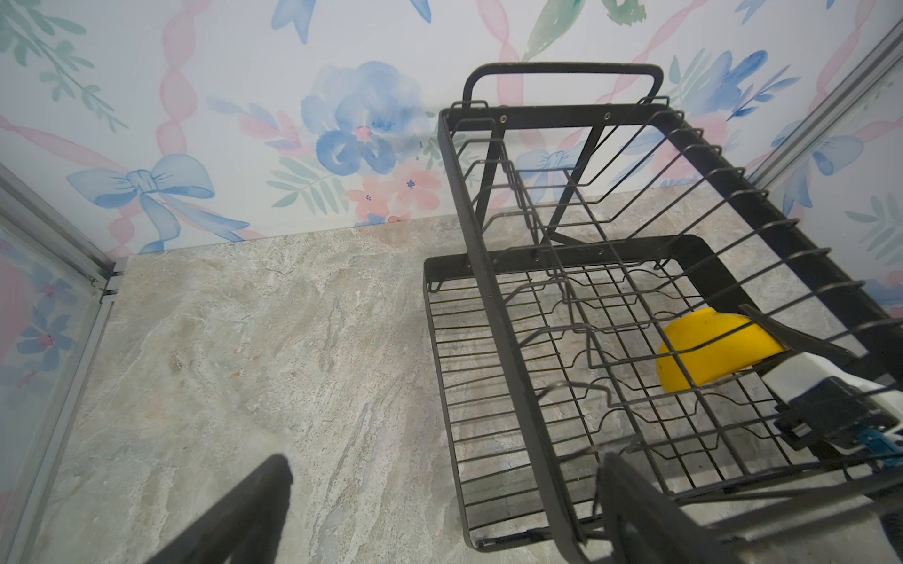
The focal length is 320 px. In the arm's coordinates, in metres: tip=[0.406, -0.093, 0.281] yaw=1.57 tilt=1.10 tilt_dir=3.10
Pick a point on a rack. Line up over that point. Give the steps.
Rack: at (534, 427)
Going straight down, the gripper lands at: (422, 517)
Gap right in the picture ≈ 0.039 m
Gap up in the picture ≈ 0.018 m
Picture right, in the arm's axes = (cos(yaw), sin(yaw)) = (cos(1.57), sin(1.57)) = (0.001, 1.000)
Picture up, in the arm's axes = (-sin(yaw), cos(yaw)) = (-1.000, 0.001)
Move = gap right × picture right + gap up × picture up = 0.039 × (0.001, 1.000) + 0.018 × (-1.000, 0.001) = (-0.018, 0.039) m
New position = tip + move = (0.406, -0.093) + (-0.018, 0.039) = (0.388, -0.054) m
Distance to move = √((-0.018)² + 0.039²) = 0.043 m
Lined up before the move (within 0.02 m)? 0.043 ≥ 0.02, so no
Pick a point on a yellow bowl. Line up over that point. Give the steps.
Yellow bowl: at (748, 345)
Going straight down, the gripper lands at: (422, 517)
Gap right in the picture ≈ 0.286 m
Gap up in the picture ≈ 0.111 m
Picture right, in the arm's axes = (cos(yaw), sin(yaw)) = (cos(1.57), sin(1.57)) = (0.001, 1.000)
Picture up, in the arm's axes = (-sin(yaw), cos(yaw)) = (-1.000, 0.001)
Move = gap right × picture right + gap up × picture up = 0.286 × (0.001, 1.000) + 0.111 × (-1.000, 0.001) = (-0.111, 0.286) m
New position = tip + move = (0.406, -0.093) + (-0.111, 0.286) = (0.295, 0.193) m
Distance to move = √((-0.111)² + 0.286²) = 0.307 m
Lined up before the move (within 0.02 m)? 0.307 ≥ 0.02, so no
